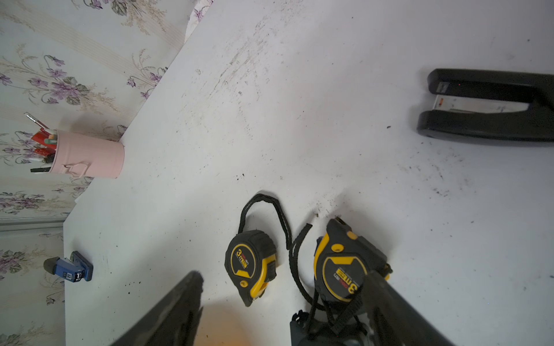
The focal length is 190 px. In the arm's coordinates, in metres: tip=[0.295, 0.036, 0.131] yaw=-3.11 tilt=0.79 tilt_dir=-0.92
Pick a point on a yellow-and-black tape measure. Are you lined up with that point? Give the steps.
Yellow-and-black tape measure: at (251, 255)
Spot straight below the gripper: (332, 246)
Error right in the image ~ -0.093 m
Error up in the image ~ -0.019 m
Image right, in the arm's axes = (cos(yaw), sin(yaw)) = (cos(-3.11), sin(-3.11)) = (-1.000, -0.032)
Image up, in the arm's axes = (-sin(yaw), cos(yaw)) = (0.032, -1.000)
Move = error right * image right + error up * image up = -0.093 * (-1.000, -0.032) + (-0.019) * (0.032, -1.000) = (0.092, 0.022) m
Goal = tip + move = (0.295, 0.036) + (0.092, 0.022) = (0.387, 0.058) m
Length of the move = sqrt(0.092**2 + 0.022**2) = 0.095 m
Lined up (within 0.02 m)? 0.095 >= 0.02, so no
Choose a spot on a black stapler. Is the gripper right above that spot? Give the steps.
Black stapler: at (497, 106)
Spot straight below the gripper: (332, 246)
Error right in the image ~ 0.120 m
Error up in the image ~ 0.103 m
Image right, in the arm's axes = (cos(yaw), sin(yaw)) = (cos(-3.11), sin(-3.11)) = (-1.000, -0.032)
Image up, in the arm's axes = (-sin(yaw), cos(yaw)) = (0.032, -1.000)
Move = error right * image right + error up * image up = 0.120 * (-1.000, -0.032) + 0.103 * (0.032, -1.000) = (-0.117, -0.107) m
Goal = tip + move = (0.295, 0.036) + (-0.117, -0.107) = (0.178, -0.071) m
Length of the move = sqrt((-0.117)**2 + (-0.107)**2) = 0.159 m
Lined up (within 0.02 m)? 0.159 >= 0.02, so no
